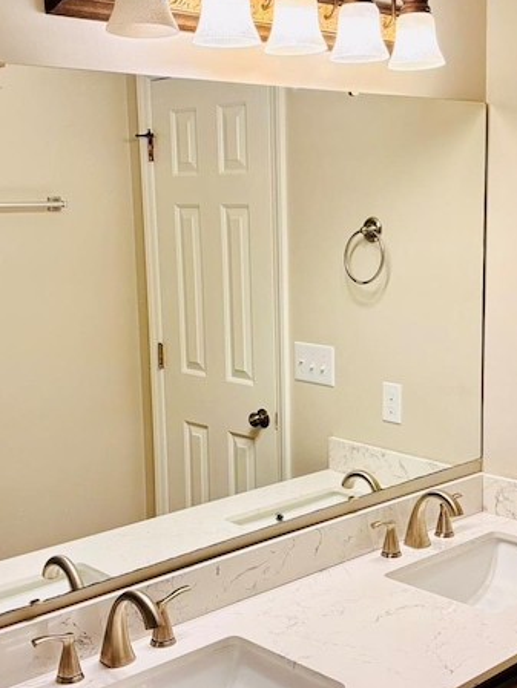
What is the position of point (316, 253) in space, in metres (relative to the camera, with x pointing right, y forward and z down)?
(0.13, 2.33, -0.21)

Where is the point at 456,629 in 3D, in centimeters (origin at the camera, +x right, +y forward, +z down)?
(38, 196, 55)

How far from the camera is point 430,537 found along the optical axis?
250cm

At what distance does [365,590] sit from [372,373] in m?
0.55

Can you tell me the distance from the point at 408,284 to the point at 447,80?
20.1 inches

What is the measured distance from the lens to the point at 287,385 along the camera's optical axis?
2.28m

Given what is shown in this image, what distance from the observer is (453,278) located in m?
2.60

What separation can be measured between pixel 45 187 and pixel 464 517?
1441 mm

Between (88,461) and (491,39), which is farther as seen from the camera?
(491,39)

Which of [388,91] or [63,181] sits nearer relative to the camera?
[63,181]

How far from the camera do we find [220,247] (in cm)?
209

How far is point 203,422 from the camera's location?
6.85 ft

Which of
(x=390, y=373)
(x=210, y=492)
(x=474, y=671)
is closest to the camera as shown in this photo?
(x=474, y=671)

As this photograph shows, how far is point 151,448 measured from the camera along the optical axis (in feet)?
6.57

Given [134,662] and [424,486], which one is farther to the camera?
[424,486]

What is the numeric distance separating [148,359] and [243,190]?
0.42m

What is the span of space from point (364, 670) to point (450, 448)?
3.12ft

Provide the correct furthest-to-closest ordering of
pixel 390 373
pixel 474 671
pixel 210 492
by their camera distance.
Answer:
pixel 390 373 → pixel 210 492 → pixel 474 671

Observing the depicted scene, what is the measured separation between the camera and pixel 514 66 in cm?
253

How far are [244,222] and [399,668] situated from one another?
3.09 ft

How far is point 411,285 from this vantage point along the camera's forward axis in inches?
99.2

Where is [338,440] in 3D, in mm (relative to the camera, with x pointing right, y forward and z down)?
(188, 2393, 228)

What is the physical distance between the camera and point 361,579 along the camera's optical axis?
2.23 meters
